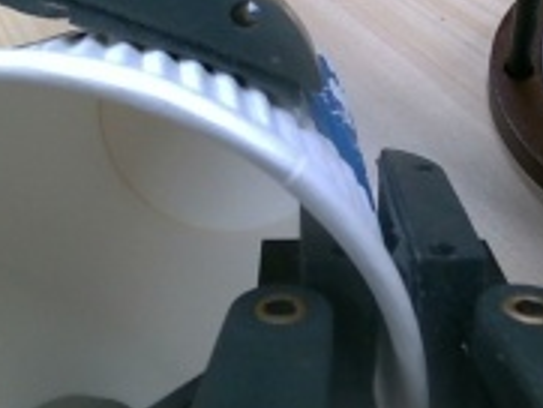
In the real scene, point (499, 133) and point (433, 28) are separated by 1.9in, point to point.
The depth at point (460, 97) is 7.9in.
The range from the camera to point (541, 115) is 7.0in.
The picture puts point (433, 28) at a depth of 8.6in.
Of point (298, 7) and point (505, 250), the one nearer the lens is point (505, 250).
From the viewpoint of this photo, point (286, 76) is 2.9in away.
